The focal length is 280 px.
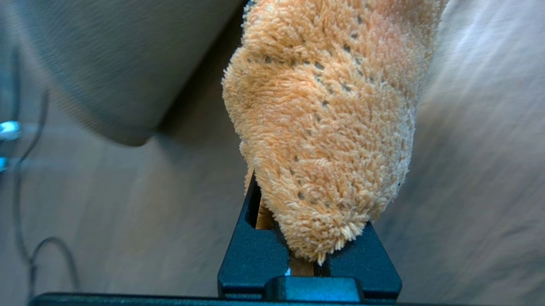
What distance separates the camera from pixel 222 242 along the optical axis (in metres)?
0.293

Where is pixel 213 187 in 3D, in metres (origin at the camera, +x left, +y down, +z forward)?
(0.065, 0.036, 0.300)

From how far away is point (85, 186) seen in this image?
0.420 m

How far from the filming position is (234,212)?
0.945 ft

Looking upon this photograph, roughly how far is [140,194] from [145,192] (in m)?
0.011

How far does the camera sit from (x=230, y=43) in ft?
0.958

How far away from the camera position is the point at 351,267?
0.238 feet

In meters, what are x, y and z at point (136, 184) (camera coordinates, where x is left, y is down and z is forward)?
(0.180, 0.040, 0.358)

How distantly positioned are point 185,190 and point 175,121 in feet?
0.271

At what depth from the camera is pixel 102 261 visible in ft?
1.289

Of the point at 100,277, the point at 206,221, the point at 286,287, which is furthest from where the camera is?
the point at 100,277

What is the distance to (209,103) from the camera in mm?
303

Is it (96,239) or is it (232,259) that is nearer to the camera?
(232,259)

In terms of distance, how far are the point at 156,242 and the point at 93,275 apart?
0.509 ft

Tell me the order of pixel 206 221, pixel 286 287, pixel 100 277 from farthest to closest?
pixel 100 277 > pixel 206 221 > pixel 286 287

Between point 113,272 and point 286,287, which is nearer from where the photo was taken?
point 286,287

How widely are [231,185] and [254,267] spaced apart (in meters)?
0.221

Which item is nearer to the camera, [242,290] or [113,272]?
[242,290]

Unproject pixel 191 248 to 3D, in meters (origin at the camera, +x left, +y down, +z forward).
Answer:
(0.093, 0.107, 0.311)

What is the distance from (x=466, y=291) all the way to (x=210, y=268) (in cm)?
23.2

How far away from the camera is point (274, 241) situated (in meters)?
0.079

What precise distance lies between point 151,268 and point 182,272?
0.055 m

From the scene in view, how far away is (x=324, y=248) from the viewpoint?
74 mm
